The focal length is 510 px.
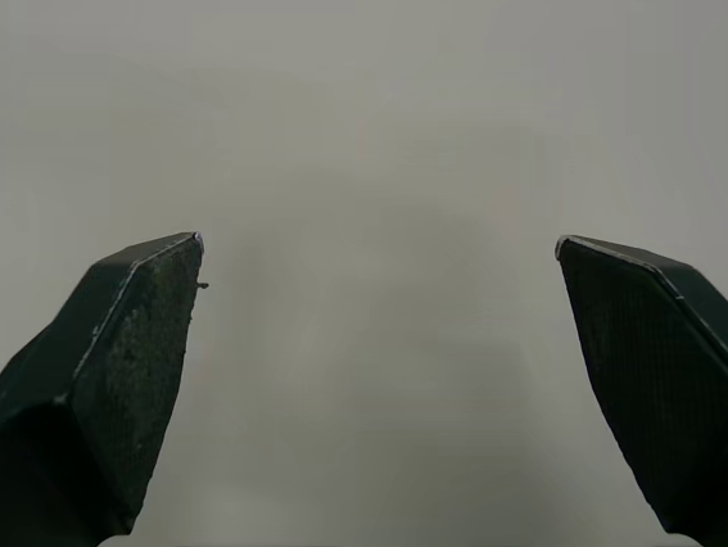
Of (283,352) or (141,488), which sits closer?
(141,488)

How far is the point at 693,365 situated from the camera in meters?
0.06

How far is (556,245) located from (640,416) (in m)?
0.04

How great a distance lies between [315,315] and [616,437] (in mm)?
71

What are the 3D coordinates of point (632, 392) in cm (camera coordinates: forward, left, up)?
(7.3, -3.9, -1.7)

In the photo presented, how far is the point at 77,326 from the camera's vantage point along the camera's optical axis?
60mm

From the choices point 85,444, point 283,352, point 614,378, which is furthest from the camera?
point 283,352

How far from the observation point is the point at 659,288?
0.224 feet

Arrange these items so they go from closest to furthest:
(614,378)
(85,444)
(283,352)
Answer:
(85,444) → (614,378) → (283,352)

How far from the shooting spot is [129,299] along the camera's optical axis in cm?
6.5

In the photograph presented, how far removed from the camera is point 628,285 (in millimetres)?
74

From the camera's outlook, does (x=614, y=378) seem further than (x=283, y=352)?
No

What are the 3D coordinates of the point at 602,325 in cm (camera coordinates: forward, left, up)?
(8.1, -3.9, -0.8)

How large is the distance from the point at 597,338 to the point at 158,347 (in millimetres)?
70

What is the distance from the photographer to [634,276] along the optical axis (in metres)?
0.07

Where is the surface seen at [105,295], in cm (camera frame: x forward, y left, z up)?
(6.4, 3.3, -0.3)

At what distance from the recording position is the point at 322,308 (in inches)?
4.93

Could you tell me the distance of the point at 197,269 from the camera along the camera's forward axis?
0.09 metres

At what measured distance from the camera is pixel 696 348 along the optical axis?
6.2 cm

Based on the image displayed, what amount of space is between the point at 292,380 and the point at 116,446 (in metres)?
0.06

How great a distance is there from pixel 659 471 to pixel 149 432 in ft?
0.23

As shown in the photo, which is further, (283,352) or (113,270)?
(283,352)
